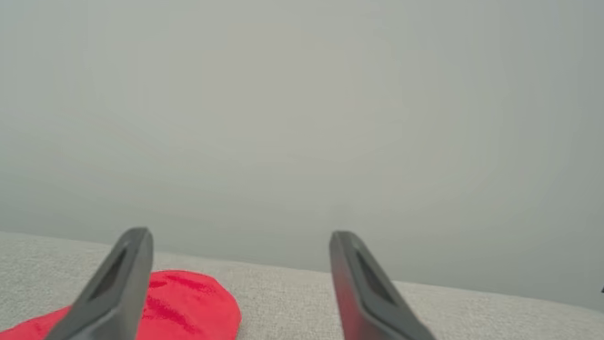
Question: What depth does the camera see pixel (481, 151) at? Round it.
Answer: ~55 cm

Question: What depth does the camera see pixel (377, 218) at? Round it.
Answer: ~59 cm

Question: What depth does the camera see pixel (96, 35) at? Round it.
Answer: ~54 cm

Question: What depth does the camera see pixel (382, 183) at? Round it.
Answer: ~57 cm

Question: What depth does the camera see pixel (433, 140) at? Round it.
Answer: ~55 cm

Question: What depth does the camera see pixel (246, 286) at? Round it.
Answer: ~40 cm

